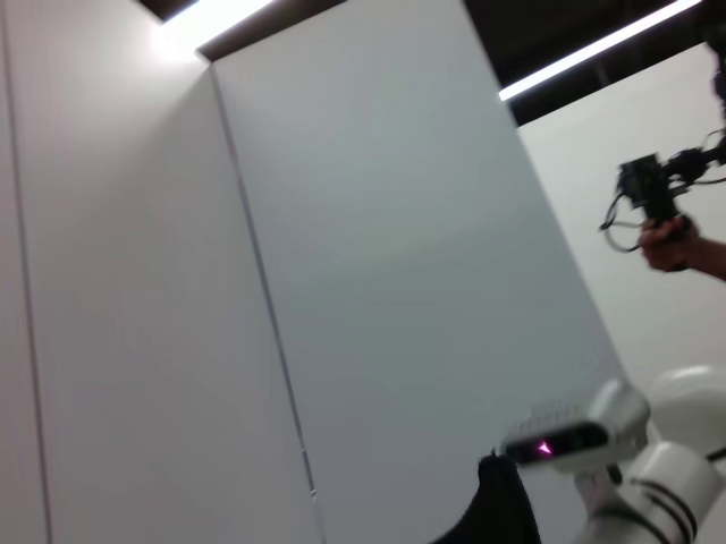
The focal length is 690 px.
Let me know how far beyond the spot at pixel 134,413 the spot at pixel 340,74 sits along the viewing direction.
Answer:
13.3 inches
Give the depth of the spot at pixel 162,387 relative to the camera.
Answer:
29.2 inches
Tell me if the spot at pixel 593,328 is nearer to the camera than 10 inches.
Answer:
No
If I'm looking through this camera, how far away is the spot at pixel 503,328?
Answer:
34.0 inches
